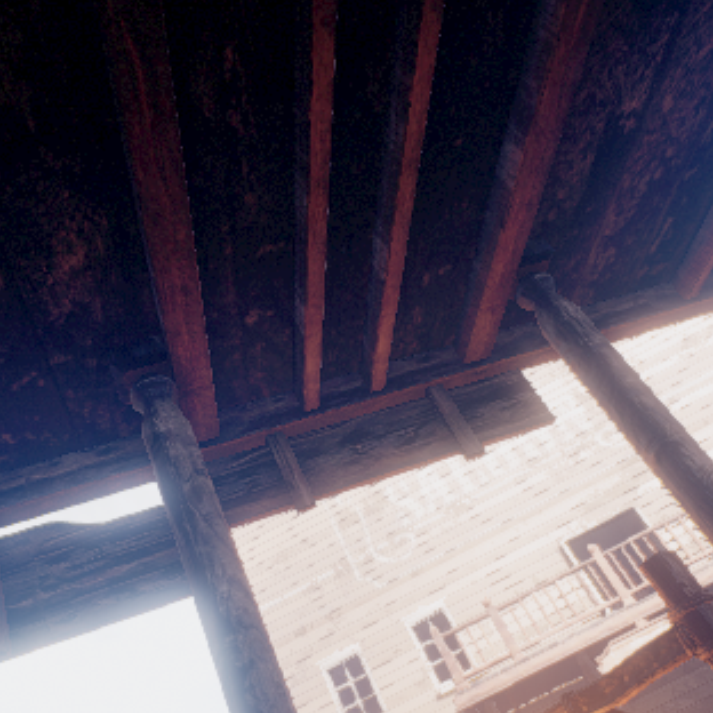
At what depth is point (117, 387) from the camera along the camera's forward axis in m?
3.27

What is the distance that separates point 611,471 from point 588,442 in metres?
0.83

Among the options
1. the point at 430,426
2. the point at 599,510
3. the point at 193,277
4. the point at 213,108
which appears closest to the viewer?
the point at 213,108

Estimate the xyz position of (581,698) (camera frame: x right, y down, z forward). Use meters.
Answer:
(1.26, 1.93, 3.99)

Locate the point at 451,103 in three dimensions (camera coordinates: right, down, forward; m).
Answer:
(0.37, -0.99, 3.09)

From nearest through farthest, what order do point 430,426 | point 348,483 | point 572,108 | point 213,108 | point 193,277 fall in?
1. point 213,108
2. point 193,277
3. point 572,108
4. point 348,483
5. point 430,426

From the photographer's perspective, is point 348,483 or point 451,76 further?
point 348,483

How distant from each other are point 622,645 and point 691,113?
9.17 metres

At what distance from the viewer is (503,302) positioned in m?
3.89

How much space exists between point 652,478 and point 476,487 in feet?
11.8

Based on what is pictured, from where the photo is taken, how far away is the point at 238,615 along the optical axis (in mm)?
2451

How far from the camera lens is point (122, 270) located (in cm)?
297

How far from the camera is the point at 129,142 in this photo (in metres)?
2.42

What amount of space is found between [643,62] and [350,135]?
1.37 meters

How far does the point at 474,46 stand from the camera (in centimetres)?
295

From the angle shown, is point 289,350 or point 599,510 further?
point 599,510

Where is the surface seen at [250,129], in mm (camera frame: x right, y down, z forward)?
(-399, -819, 2774)

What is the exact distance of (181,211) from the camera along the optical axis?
2674mm

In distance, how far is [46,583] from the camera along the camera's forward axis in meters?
3.20

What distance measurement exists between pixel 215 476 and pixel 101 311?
103 cm

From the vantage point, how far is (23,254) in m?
2.73

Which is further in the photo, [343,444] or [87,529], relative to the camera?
[343,444]

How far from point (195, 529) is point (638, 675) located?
256cm
